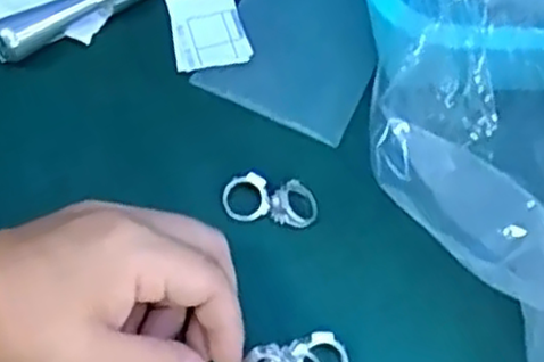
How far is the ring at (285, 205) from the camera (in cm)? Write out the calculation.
Edges: (294, 178), (294, 228)
Real size ≈ 2.3 cm
Size in the image = 228 - 178 = 50 px
Focal length ≈ 840 px
Depth = focal length × real size / size in the image = 840 × 2.3 / 50 = 38.6 cm
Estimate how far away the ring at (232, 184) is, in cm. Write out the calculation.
Edges: (250, 171), (249, 221)
Real size ≈ 2.3 cm
Size in the image = √((250 - 249)² + (221 - 171)²) = 50 px
Depth = focal length × real size / size in the image = 840 × 2.3 / 50 = 38.6 cm
